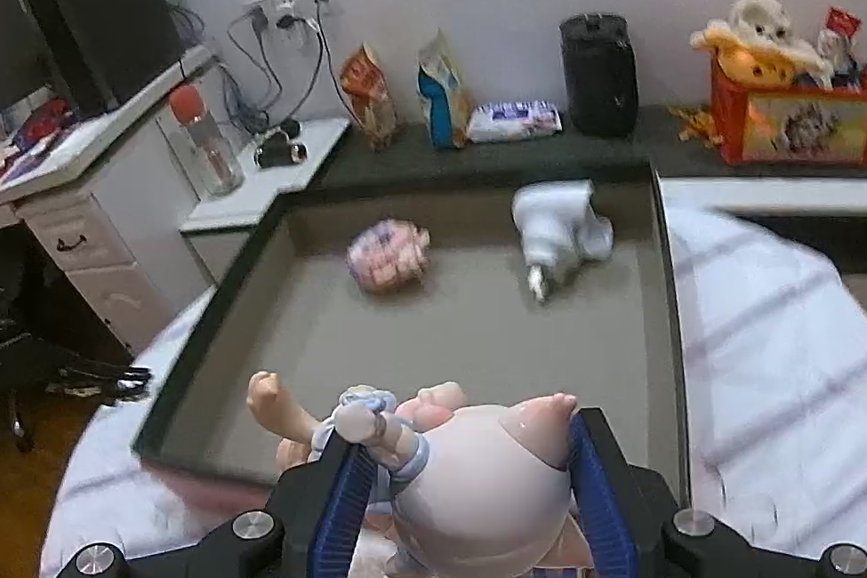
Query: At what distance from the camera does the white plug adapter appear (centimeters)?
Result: 32.9 centimetres
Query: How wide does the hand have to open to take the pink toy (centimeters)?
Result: 5.9 centimetres
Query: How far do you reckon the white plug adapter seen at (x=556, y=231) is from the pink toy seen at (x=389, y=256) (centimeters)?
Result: 11.4 centimetres
